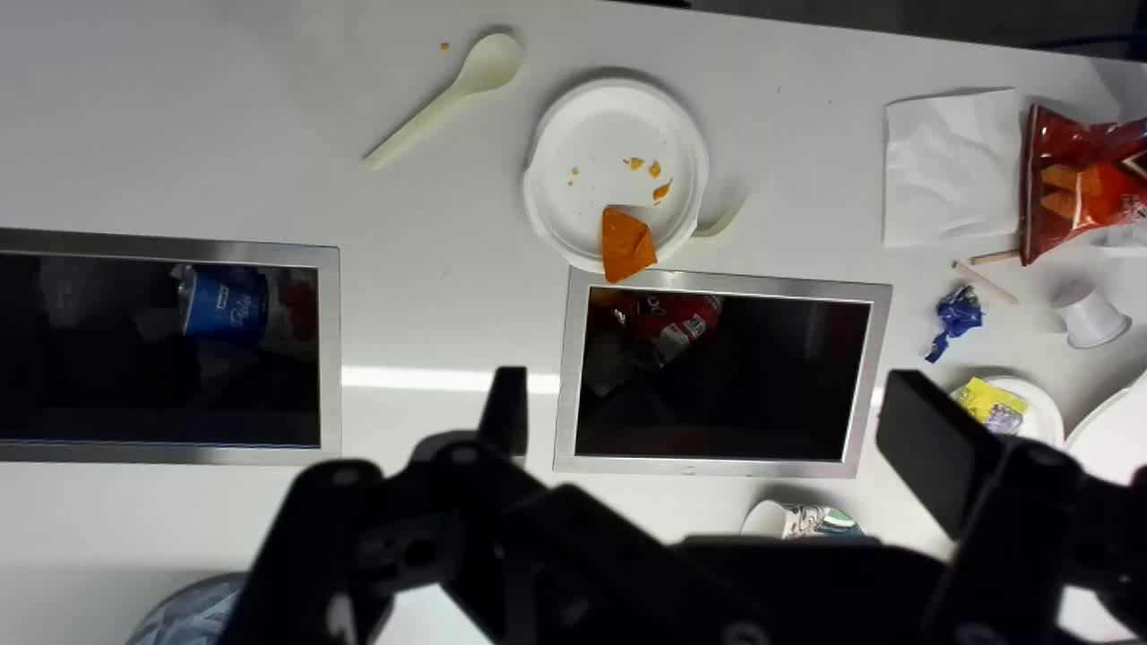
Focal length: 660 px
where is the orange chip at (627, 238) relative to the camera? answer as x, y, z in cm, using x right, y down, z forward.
(4.0, -7.0, 52.7)
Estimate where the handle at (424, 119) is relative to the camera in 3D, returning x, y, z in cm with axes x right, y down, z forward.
(-11.6, -15.5, 49.6)
